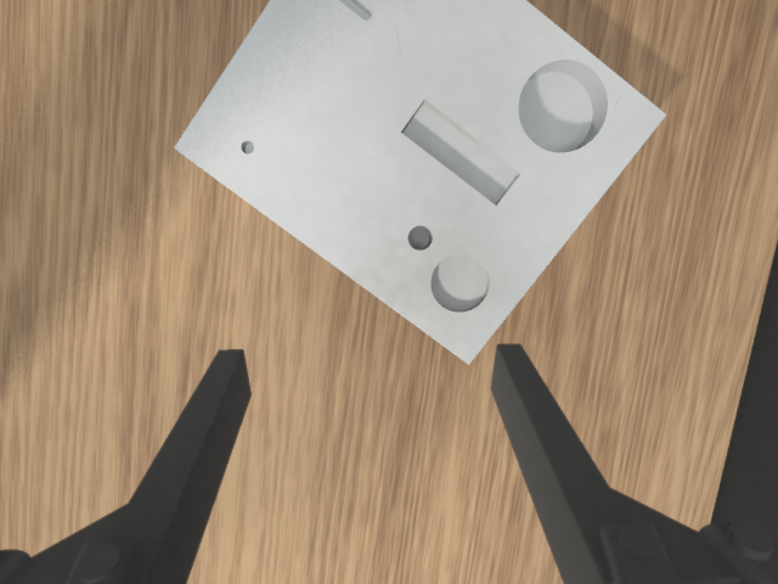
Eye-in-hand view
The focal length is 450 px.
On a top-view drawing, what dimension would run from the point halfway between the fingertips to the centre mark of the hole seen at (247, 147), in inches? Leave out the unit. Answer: 4
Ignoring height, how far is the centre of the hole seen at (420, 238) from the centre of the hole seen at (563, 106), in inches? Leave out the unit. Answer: 4
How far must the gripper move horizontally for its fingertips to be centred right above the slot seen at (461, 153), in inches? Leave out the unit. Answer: 3
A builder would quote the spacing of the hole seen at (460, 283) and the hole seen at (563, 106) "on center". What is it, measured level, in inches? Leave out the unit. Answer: 4
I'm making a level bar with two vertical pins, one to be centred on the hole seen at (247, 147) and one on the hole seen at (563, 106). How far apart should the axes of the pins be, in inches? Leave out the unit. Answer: 7
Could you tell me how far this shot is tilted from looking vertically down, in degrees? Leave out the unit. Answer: 8
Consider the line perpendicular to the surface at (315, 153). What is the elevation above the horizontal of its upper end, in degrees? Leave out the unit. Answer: 90
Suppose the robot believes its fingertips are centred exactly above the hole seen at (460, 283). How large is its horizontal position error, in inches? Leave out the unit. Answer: 2
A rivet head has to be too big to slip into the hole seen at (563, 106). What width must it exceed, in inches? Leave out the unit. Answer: 2
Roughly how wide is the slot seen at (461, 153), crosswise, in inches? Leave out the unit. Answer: 1
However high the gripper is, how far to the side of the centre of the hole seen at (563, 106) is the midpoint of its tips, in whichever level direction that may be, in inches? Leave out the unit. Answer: 6
